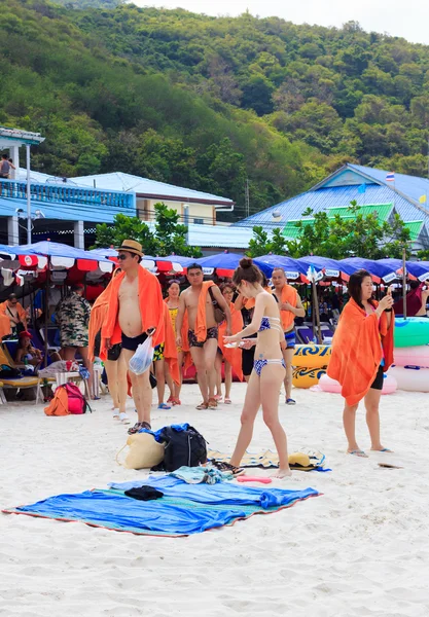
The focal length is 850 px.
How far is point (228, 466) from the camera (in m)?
6.23
